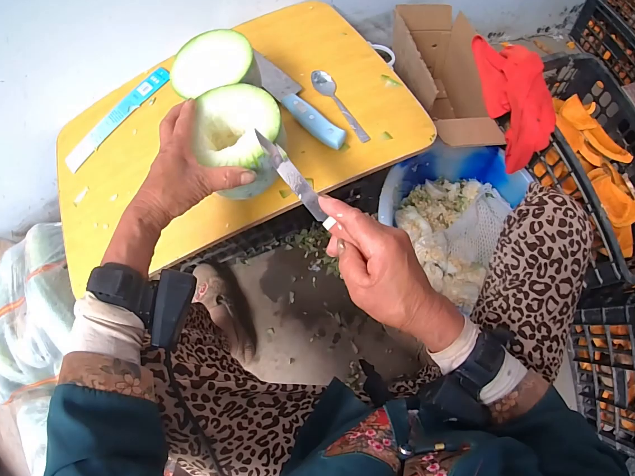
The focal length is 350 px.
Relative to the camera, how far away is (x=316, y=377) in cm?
65.4

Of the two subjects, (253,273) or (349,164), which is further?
(253,273)

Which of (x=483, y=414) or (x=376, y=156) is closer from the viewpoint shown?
(x=483, y=414)

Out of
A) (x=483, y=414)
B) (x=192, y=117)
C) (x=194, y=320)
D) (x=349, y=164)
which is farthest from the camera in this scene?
(x=194, y=320)

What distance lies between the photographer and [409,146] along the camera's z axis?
0.45 m

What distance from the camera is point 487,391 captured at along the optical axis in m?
0.27

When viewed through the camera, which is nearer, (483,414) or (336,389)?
(483,414)

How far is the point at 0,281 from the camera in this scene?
0.53 meters

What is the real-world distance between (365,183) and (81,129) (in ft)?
1.80

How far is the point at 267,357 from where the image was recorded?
2.218 ft

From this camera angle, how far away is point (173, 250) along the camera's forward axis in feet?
1.45

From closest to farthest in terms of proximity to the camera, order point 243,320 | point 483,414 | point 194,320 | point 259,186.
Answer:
1. point 483,414
2. point 259,186
3. point 194,320
4. point 243,320

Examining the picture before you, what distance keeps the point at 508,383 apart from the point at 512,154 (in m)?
0.43

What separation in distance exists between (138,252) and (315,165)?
10.25 inches

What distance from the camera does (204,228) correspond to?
441 mm

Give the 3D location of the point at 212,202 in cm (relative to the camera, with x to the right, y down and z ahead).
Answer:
(-14.0, -5.0, 44.6)

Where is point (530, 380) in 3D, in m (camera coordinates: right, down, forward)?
(0.212, 0.127, 0.265)

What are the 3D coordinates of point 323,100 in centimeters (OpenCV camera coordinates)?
(1.2, -20.3, 48.2)

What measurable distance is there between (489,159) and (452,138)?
165mm

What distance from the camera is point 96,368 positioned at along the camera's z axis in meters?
0.21

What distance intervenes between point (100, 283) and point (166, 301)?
0.06 metres

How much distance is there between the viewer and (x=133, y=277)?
257 millimetres

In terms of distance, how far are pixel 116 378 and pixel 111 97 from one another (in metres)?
0.55
